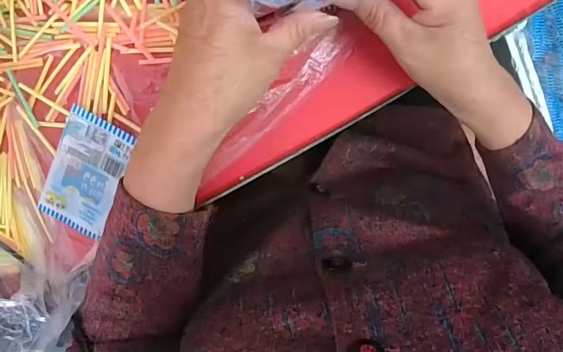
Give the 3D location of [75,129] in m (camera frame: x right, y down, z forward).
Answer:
(-0.165, -0.035, 0.302)

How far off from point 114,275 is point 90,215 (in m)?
0.09

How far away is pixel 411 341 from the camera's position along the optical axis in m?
0.21

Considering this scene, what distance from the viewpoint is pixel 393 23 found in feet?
0.74

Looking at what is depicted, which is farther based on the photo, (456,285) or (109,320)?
(109,320)

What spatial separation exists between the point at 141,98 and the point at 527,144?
0.28 m

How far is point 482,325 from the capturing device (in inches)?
8.06

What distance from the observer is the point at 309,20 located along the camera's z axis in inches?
9.73

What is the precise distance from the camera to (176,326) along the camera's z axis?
295 mm

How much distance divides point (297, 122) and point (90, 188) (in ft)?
0.59

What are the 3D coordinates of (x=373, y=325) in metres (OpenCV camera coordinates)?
(0.053, 0.086, 0.222)

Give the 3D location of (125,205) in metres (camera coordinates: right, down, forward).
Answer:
(-0.101, 0.020, 0.256)

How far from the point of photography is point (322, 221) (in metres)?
0.32

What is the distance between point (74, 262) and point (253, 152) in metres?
0.20

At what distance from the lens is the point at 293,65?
11.83 inches

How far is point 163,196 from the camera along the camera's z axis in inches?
9.94

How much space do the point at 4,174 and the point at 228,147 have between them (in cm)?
21.0

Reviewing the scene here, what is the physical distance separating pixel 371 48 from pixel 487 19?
0.339 feet

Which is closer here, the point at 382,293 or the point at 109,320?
the point at 382,293

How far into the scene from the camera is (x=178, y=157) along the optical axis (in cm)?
23.9
